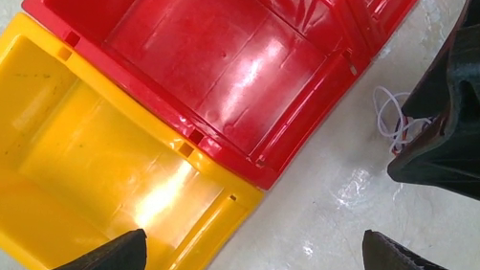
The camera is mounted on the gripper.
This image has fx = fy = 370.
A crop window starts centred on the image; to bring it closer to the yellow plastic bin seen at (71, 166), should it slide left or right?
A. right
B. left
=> B
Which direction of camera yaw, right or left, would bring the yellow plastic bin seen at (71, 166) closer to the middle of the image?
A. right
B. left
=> B
